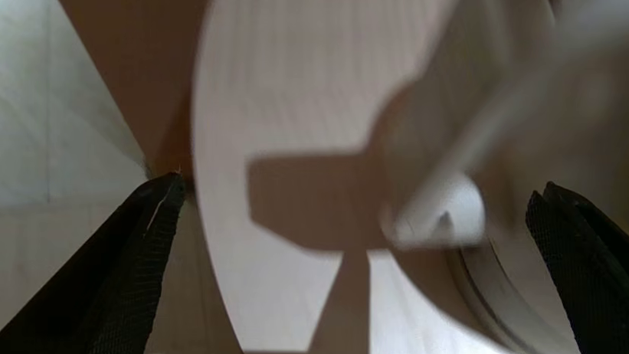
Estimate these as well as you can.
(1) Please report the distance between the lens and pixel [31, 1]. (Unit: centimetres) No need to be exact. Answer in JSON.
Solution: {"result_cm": 136}
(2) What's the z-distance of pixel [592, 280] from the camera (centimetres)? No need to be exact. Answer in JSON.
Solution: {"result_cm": 10}
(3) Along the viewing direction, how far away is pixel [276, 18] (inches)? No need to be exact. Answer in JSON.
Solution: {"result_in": 11}
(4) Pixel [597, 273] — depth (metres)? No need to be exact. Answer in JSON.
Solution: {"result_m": 0.10}
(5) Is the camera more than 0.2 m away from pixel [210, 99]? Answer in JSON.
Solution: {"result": true}
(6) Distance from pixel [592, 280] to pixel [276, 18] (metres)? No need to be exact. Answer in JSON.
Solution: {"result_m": 0.23}
